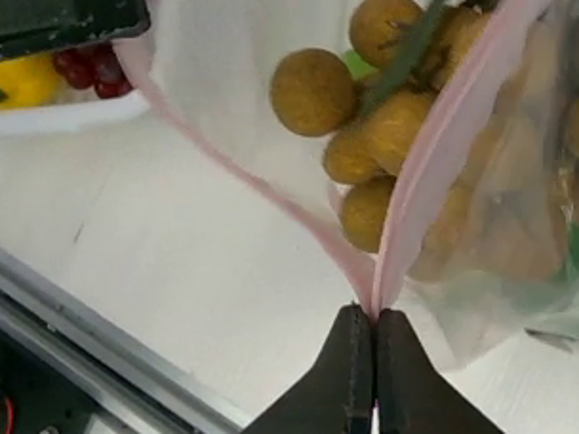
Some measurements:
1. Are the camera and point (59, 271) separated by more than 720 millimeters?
No.
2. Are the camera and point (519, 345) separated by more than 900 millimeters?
No.
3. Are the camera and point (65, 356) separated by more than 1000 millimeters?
No.
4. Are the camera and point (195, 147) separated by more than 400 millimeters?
Yes.
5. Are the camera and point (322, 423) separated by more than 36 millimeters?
Yes.
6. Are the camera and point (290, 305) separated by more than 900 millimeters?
No.
